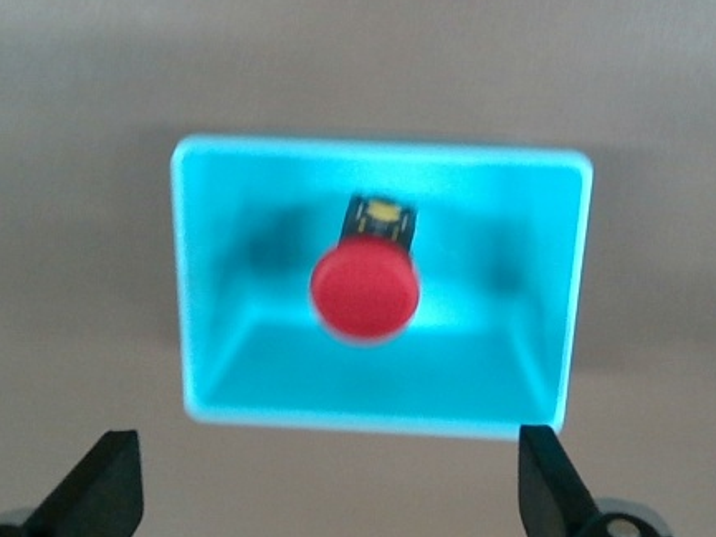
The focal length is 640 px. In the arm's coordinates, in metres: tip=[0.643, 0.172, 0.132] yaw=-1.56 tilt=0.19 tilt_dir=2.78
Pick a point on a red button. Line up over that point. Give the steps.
Red button: pixel (362, 283)
Going straight down, the gripper lands at: (356, 332)
Gap right in the image ~ 0.002 m
Gap up in the image ~ 0.019 m
Image right, in the arm's axes = (cos(yaw), sin(yaw)) = (cos(-1.56), sin(-1.56)) = (0.011, -1.000)
Image up, in the arm's axes = (-sin(yaw), cos(yaw)) = (1.000, 0.011)
Move = gap right * image right + gap up * image up = 0.002 * (0.011, -1.000) + 0.019 * (1.000, 0.011) = (0.019, -0.002) m
New position = tip + move = (0.643, 0.172) + (0.019, -0.002) = (0.662, 0.170) m
Distance to move = sqrt(0.019**2 + (-0.002)**2) = 0.019 m
Lined up before the move (within 0.02 m)? 0.019 < 0.02, so yes
